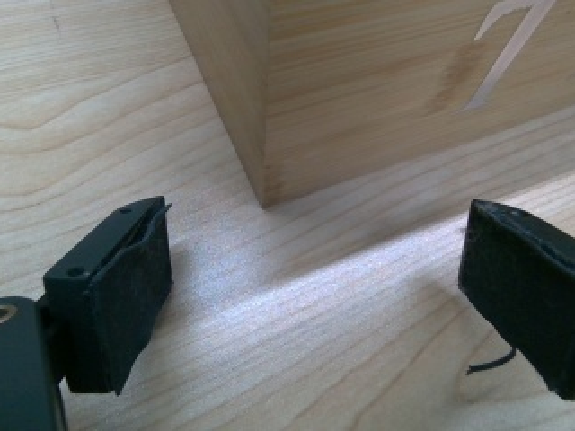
Need depth of the spot at (200,209) from the camera. [centimeters] Round it. Leave out the unit. 11
Need depth of the spot at (187,115) from the camera. [centimeters] Round it. Leave out the unit. 13
Need depth of the spot at (552,322) from the camera. [centimeters] Round it. Leave out the unit. 7
Need depth of the spot at (525,304) from the camera. [centimeters] Round it. Leave out the unit. 7
Need depth of the spot at (47,124) from the camera. [centimeters] Round it. Leave out the unit. 12
Need depth of the spot at (290,36) from the camera. [centimeters] Round it. Leave out the unit. 6
What's the z-distance of the spot at (462,219) from the camera? [centimeters] Round it. Leave out the unit. 12
How far from the spot at (462,219) is the spot at (187,115)? [centimeters] Round it. Leave out the unit. 9
